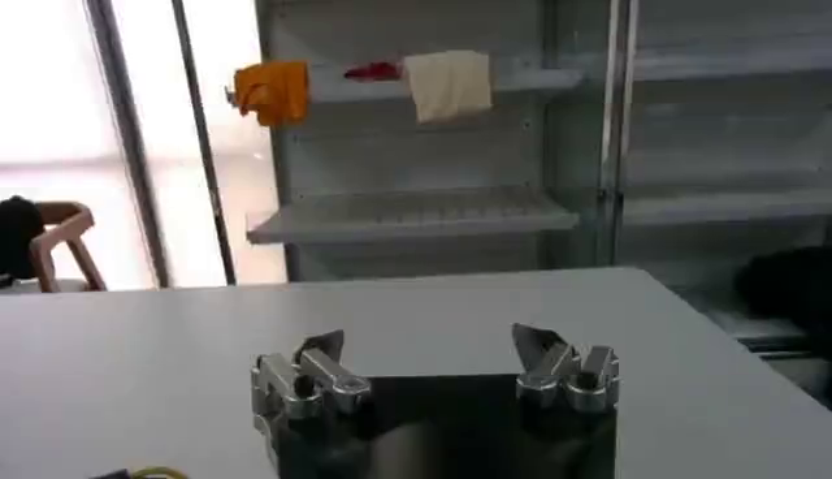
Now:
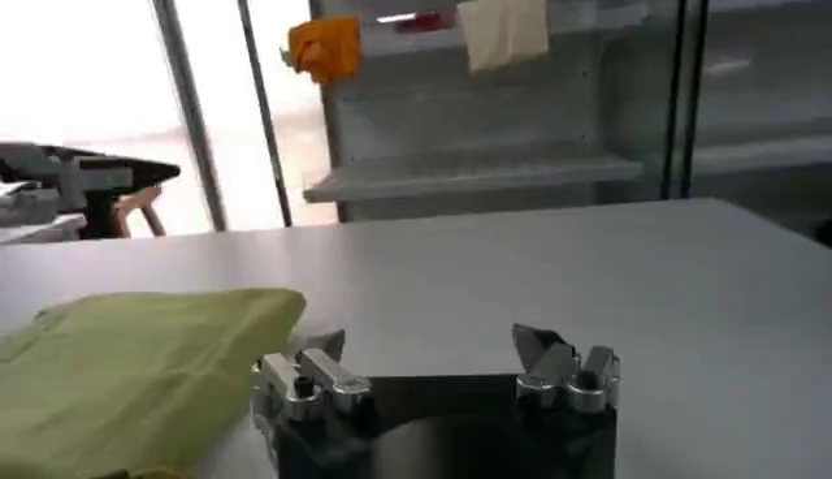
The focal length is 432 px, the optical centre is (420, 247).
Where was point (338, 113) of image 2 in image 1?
[286, 151]
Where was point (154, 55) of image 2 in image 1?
[91, 80]
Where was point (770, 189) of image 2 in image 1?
[695, 236]
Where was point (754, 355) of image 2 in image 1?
[657, 463]
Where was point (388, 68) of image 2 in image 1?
[338, 109]
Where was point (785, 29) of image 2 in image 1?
[702, 94]
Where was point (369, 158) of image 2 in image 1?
[318, 196]
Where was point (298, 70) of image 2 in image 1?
[243, 112]
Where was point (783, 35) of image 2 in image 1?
[700, 100]
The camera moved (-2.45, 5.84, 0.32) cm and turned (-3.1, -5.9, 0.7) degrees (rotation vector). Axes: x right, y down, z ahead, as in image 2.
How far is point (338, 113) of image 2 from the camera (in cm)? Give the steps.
Match in image 1: (286, 151)
Lens distortion: small
Without the rotation = (286, 151) rotated by (3.1, 5.9, -0.7) degrees = (331, 130)
Parallax in y = 130 - 113 = 17 px
Pixels from centre = 130 - 247 = -117 px
Depth = (focal length · move down - pixels from centre · move ahead) / parallax = (432 · 5.84 - (-117) · 0.32) / 17 = (2522.88 - (-37.44)) / 17 = 2560.32 / 17 = 150.6 cm
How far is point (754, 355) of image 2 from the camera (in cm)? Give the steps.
Match in image 1: (657, 463)
Lens distortion: small
Without the rotation = (657, 463) rotated by (3.1, 5.9, -0.7) degrees = (714, 444)
Parallax in y = 444 - 355 = 89 px
Pixels from centre = 444 - 247 = 197 px
Depth = (focal length · move down - pixels from centre · move ahead) / parallax = (432 · 5.84 - 197 · 0.32) / 89 = (2522.88 - 63.04) / 89 = 2459.84 / 89 = 27.6 cm
